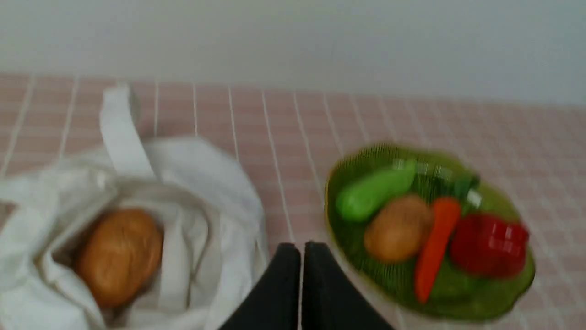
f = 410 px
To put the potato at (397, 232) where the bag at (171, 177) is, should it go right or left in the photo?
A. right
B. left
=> B. left
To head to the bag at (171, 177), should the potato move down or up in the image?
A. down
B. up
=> B. up
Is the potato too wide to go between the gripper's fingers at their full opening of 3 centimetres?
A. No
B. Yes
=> B. Yes
